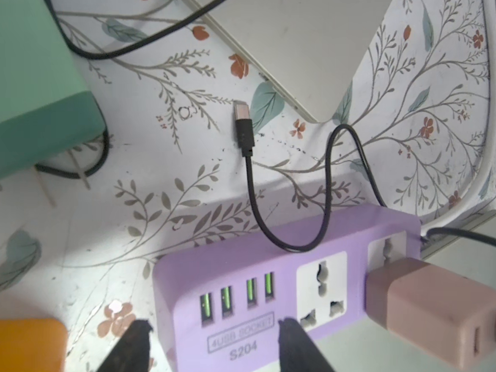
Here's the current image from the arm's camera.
1. How much higher or lower than the tool line is the purple power strip, as seen by the wrist camera (cm)? Answer in JSON. Count down as positive.
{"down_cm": 2.4}
2. Could you tell me how far to the left or right the purple power strip is from the fingers (cm)? Answer in JSON. Count right as positive.
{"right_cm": -0.2}
3. Ignoring left-right and up-down, how far ahead of the fingers along the gripper's pointing direction is the purple power strip (cm)? Answer in JSON.
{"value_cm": 1.0}
